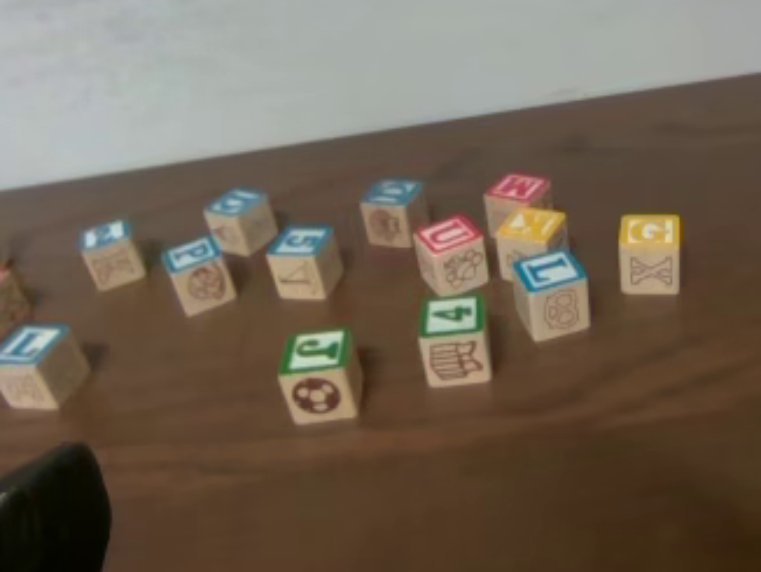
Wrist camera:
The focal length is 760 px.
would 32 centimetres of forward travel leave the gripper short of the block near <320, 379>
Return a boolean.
False
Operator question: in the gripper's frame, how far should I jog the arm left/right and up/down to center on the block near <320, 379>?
In gripper coordinates, pointing the fingers straight at the block near <320, 379> calls for a shift of 6.9 centimetres to the left and 12.7 centimetres down.
